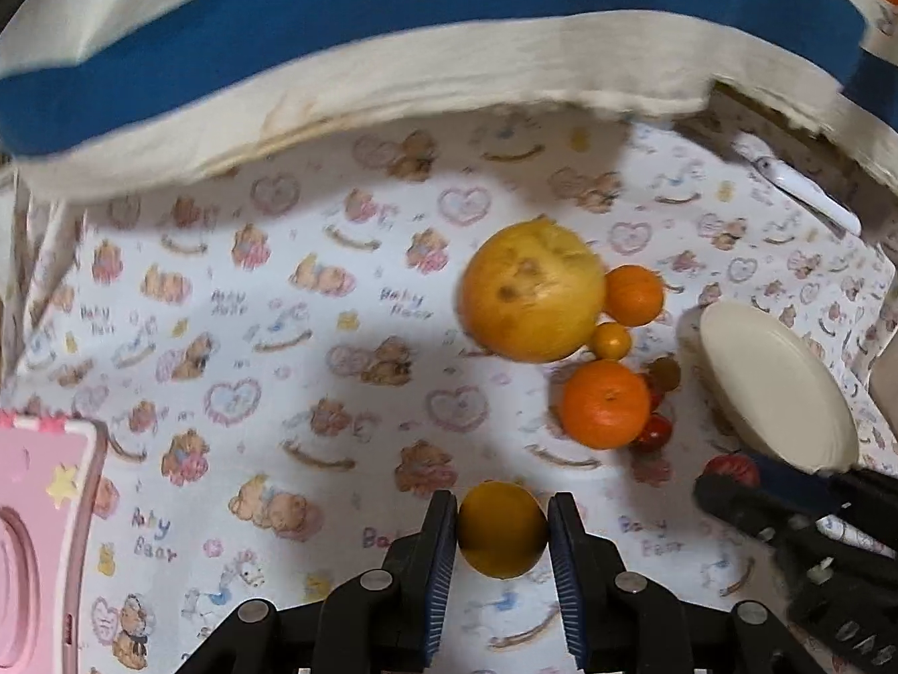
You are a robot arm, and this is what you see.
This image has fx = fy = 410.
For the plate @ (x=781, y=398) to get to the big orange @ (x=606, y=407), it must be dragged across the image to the left.
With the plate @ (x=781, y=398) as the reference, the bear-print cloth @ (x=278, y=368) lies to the left in the picture.
